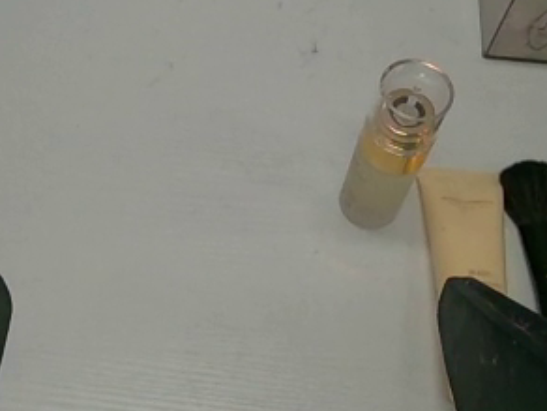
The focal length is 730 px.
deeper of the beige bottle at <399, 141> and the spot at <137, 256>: The spot at <137, 256>.
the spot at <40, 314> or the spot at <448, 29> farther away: The spot at <448, 29>.
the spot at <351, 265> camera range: 0.423 metres.
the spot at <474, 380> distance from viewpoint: 0.129 metres.
